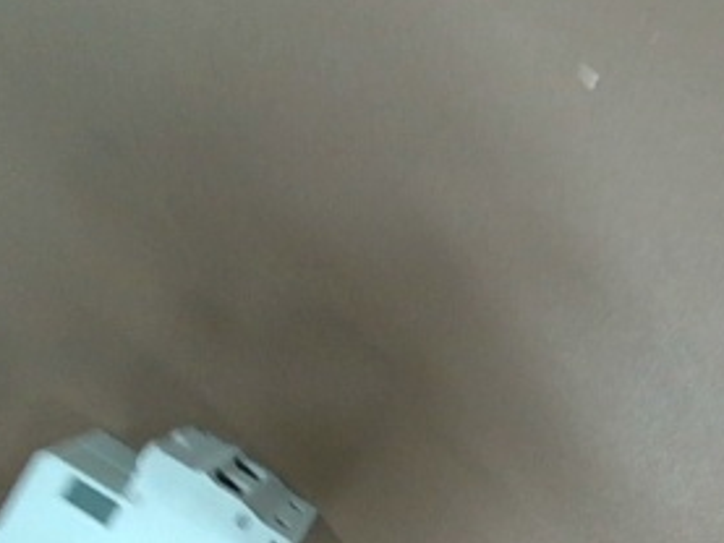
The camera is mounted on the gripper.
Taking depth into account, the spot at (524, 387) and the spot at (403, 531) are 5.4 centimetres apart.
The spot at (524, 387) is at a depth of 28.0 centimetres.
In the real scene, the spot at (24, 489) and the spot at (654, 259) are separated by 17.6 centimetres, point to point.
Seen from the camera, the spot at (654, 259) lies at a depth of 27.4 centimetres.
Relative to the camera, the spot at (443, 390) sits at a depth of 28.3 centimetres.
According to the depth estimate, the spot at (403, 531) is 28.5 centimetres from the camera.
